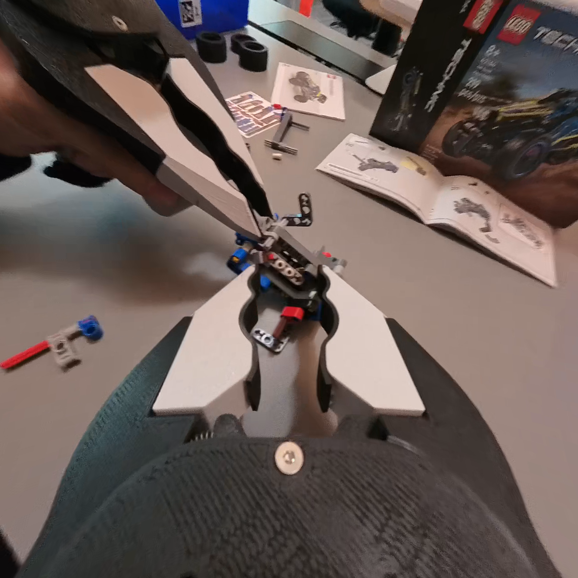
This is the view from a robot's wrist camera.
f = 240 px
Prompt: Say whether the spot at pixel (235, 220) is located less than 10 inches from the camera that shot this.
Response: yes

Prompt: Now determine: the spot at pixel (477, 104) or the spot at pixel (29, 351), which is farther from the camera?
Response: Of the spot at pixel (477, 104) and the spot at pixel (29, 351), the more remote from the camera is the spot at pixel (477, 104).

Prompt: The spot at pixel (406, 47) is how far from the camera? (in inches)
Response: In this image, the depth of the spot at pixel (406, 47) is roughly 9.8 inches.

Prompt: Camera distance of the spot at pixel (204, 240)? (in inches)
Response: The distance between the lens and the spot at pixel (204, 240) is 8.1 inches.

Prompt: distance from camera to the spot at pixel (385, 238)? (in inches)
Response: Seen from the camera, the spot at pixel (385, 238) lies at a depth of 9.4 inches.

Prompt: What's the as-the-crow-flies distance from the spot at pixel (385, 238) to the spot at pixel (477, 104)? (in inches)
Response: The distance from the spot at pixel (385, 238) to the spot at pixel (477, 104) is 6.6 inches.

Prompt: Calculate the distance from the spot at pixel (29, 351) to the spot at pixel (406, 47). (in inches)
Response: The spot at pixel (406, 47) lies at a distance from the spot at pixel (29, 351) of about 16.0 inches.

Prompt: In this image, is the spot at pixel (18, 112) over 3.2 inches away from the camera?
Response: yes

